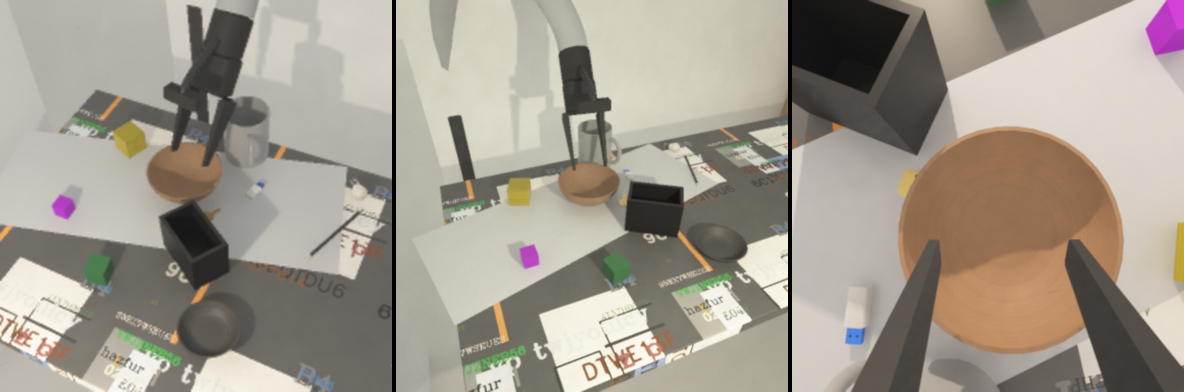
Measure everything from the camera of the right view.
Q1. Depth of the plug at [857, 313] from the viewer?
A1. 18.5 cm.

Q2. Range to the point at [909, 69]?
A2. 15.3 cm.

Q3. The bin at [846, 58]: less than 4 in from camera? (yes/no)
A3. No.

